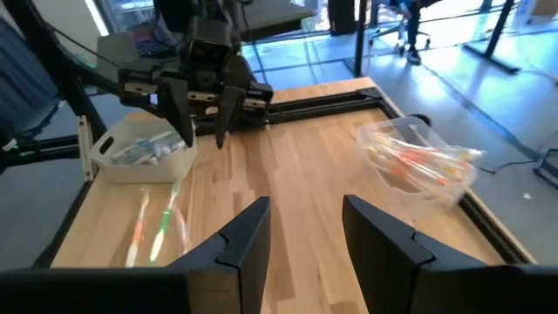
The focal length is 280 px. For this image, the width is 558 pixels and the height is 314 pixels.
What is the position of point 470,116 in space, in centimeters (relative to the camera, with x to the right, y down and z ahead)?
(140.1, -30.4, 211.2)

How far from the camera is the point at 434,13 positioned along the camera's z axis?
3438 mm

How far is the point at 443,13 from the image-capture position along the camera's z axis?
3.481 meters

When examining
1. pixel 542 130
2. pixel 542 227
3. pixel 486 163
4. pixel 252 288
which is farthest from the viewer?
pixel 542 130

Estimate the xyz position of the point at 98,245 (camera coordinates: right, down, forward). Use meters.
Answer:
(-0.333, 0.158, 0.498)

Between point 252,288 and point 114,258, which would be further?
point 114,258

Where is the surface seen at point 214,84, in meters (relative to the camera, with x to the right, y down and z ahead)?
(-0.085, -0.088, 0.343)

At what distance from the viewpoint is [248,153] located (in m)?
0.665

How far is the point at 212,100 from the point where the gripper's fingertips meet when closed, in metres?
0.286

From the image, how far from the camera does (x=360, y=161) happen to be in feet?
2.013

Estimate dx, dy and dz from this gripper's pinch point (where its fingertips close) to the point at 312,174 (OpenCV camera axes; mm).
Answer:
(48, 20, 486)

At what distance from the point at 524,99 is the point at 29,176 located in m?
3.785

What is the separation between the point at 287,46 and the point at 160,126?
120.62 inches

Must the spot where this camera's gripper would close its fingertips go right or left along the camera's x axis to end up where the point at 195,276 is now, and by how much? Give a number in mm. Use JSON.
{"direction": "left", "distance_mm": 22}

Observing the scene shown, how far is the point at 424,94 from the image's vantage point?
2.409 meters

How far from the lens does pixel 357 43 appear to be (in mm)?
2571

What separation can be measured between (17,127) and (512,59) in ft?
14.572

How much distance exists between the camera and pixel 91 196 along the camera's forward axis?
0.592 meters

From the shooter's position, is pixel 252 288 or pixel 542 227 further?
pixel 542 227

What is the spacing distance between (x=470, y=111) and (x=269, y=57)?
2080 millimetres

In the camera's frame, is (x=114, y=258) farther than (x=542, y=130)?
No

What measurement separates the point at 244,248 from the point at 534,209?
1.918 meters

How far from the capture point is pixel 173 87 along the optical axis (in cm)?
31.4

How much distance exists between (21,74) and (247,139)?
2870 millimetres

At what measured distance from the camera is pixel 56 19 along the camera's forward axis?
2861 millimetres

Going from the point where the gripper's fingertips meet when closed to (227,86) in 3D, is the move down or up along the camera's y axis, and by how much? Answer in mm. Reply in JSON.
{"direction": "up", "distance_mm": 103}

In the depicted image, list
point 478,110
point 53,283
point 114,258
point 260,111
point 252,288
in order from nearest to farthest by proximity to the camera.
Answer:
point 53,283, point 252,288, point 260,111, point 114,258, point 478,110
